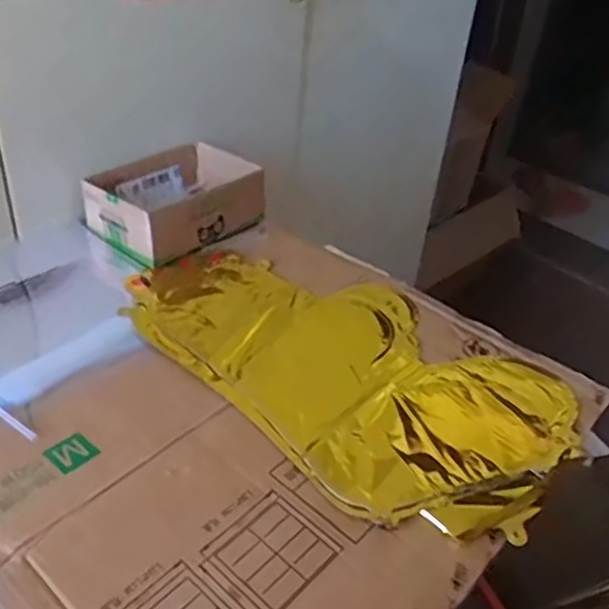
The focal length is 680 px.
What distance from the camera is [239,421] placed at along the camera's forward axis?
58.5cm

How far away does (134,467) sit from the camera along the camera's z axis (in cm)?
53.2

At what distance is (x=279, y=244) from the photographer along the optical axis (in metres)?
0.853

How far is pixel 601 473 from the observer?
91.9 cm

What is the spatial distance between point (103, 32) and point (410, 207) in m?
0.894

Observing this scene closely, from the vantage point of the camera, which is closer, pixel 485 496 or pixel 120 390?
pixel 485 496

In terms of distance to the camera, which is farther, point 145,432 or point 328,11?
point 328,11

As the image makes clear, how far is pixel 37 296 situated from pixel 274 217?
1.010 meters

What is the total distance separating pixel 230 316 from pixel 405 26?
0.890 meters

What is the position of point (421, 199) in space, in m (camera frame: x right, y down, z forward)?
(0.300, -0.269, 1.746)

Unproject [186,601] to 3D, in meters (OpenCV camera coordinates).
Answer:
(-0.080, 0.200, 0.453)

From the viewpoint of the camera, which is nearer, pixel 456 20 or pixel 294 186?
pixel 456 20

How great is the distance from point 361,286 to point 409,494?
286 mm

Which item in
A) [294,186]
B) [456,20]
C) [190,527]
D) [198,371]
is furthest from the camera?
[294,186]

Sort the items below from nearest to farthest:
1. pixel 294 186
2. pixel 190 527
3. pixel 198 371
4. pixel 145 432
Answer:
pixel 190 527, pixel 145 432, pixel 198 371, pixel 294 186

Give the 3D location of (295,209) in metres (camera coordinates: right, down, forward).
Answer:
(-0.024, -0.247, 1.771)

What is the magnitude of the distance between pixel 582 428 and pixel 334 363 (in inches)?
9.45

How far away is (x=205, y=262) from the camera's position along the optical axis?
2.599 ft

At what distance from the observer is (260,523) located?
1.670ft

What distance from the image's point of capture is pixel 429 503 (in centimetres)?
53.1

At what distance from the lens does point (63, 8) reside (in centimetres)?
115.8

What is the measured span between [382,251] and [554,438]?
1.313 m

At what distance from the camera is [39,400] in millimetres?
586
